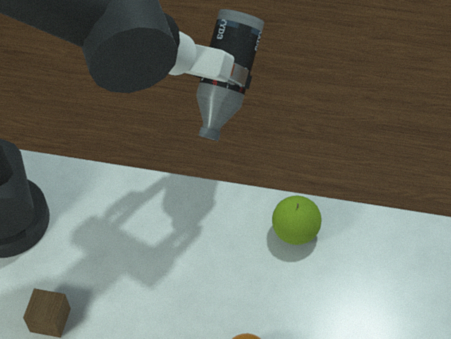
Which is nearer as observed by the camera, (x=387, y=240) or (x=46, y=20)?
(x=46, y=20)

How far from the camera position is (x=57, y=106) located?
2361mm

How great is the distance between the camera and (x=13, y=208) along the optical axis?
4.217ft

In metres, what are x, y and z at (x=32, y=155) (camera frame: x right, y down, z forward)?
(-0.320, -0.024, 1.476)

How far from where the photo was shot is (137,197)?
1421 mm

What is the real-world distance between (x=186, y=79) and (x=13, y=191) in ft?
3.87

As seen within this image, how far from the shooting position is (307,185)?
7.195 feet

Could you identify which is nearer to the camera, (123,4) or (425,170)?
(123,4)

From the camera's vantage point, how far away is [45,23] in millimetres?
973

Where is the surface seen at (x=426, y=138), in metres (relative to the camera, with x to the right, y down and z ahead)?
(0.513, -0.080, 2.267)

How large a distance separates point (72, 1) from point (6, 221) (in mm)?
455

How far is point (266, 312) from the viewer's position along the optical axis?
1298mm

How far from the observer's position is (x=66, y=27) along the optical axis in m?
0.98

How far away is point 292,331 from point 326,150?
1.03m

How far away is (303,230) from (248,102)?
1.07 meters

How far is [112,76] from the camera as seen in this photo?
1008 mm

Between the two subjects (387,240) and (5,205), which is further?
(387,240)

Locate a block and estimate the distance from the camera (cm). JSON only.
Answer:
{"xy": [46, 313], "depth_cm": 125.4}
